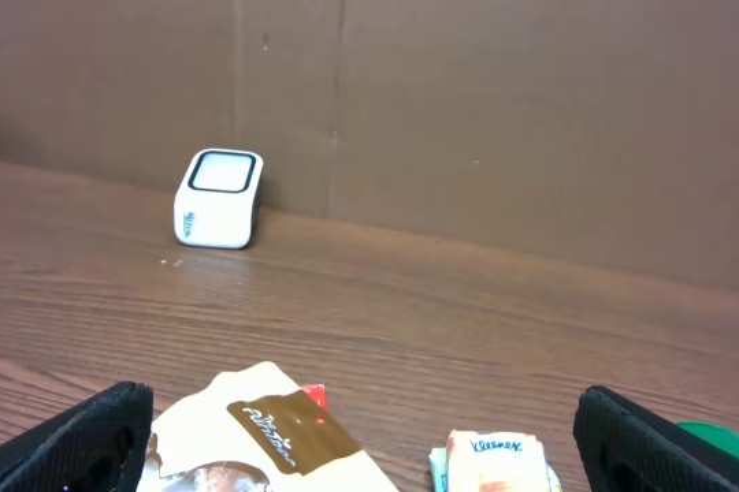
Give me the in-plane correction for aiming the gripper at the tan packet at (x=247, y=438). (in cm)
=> left 7.2cm and down 14.5cm
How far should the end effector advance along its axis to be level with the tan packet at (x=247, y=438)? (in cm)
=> roughly 12.1cm
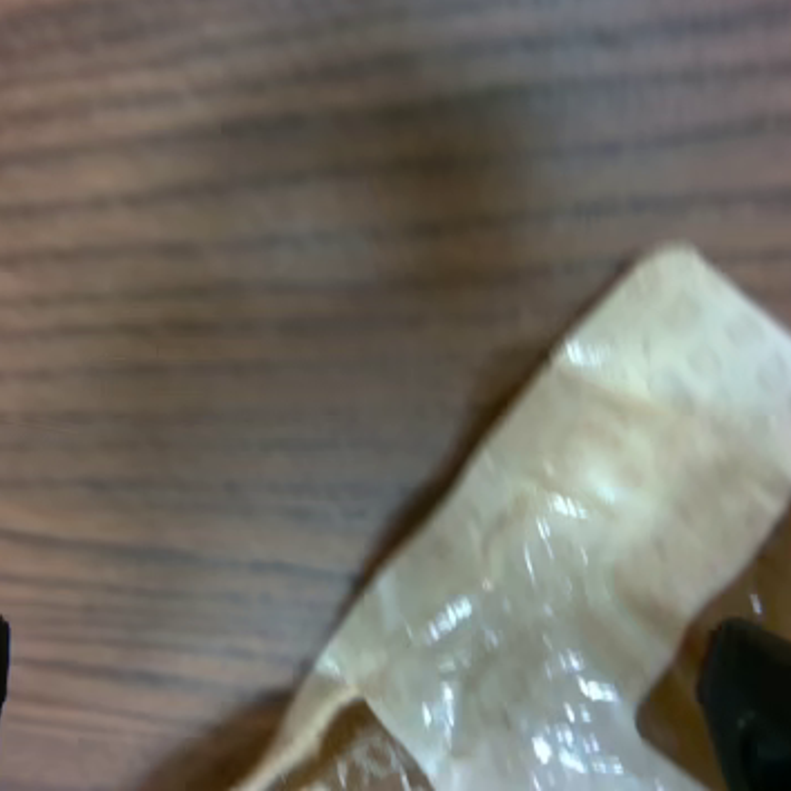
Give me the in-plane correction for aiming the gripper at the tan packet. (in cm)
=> right 5.3cm and up 0.8cm
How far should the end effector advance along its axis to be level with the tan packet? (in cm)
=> roughly 2.7cm
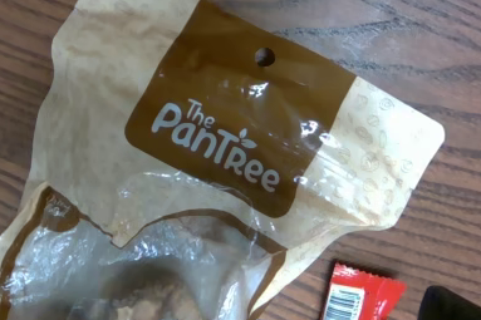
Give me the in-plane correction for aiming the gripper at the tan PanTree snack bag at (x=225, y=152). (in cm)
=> right 1.1cm and up 0.8cm
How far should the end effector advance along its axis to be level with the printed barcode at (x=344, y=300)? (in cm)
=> roughly 7.1cm
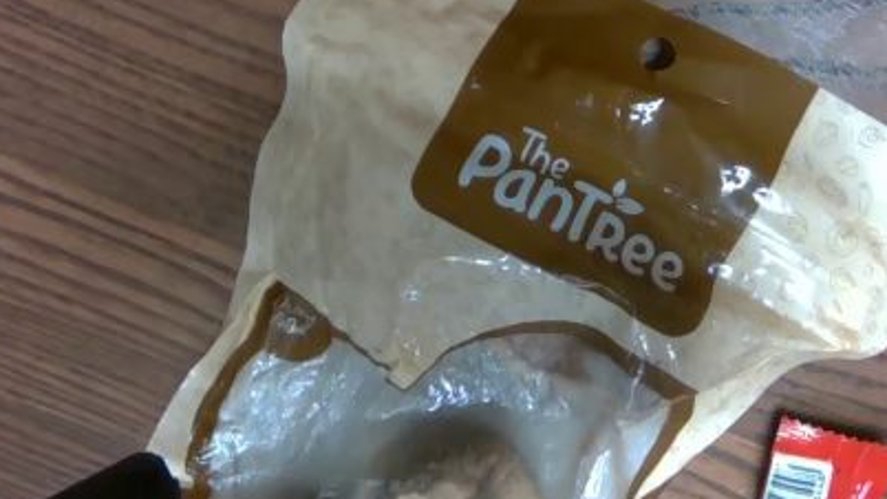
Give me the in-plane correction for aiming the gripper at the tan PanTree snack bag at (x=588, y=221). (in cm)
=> right 1.1cm and up 0.8cm
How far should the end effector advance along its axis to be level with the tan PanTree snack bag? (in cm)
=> roughly 7.0cm
